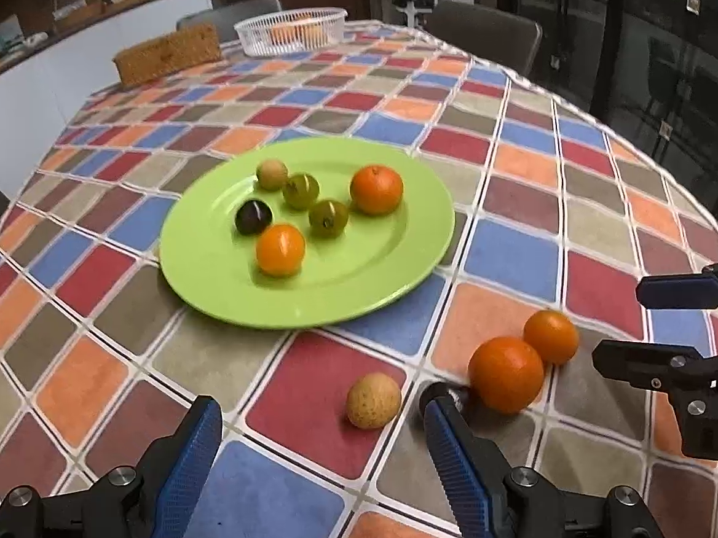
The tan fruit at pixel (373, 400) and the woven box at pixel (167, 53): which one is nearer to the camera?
The tan fruit is closest.

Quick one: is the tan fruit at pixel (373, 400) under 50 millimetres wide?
Yes.

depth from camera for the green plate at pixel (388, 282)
Roughly 21.9 centimetres.

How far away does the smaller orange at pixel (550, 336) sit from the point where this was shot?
Maybe 17.6 centimetres.

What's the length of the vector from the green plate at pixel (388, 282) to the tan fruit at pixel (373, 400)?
~7.7 centimetres

